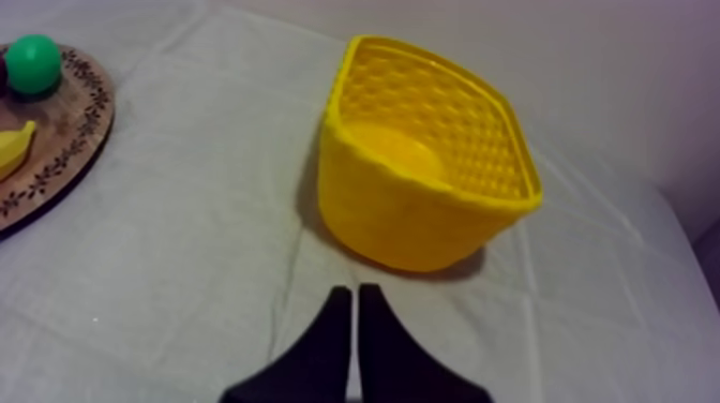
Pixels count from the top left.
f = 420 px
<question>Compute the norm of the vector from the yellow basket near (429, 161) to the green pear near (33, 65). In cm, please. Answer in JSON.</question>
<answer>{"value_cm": 43.1}</answer>
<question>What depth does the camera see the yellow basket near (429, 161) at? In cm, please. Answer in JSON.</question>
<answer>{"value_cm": 45.4}</answer>
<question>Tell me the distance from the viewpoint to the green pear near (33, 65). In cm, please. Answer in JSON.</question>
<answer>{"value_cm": 28.8}</answer>
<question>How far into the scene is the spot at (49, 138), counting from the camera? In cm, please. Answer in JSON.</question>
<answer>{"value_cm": 29.3}</answer>
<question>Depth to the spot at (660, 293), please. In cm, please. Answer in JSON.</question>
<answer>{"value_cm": 47.5}</answer>
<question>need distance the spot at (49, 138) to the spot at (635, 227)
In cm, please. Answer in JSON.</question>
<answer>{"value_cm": 77.3}</answer>
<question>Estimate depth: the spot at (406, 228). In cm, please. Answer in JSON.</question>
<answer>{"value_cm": 29.9}</answer>
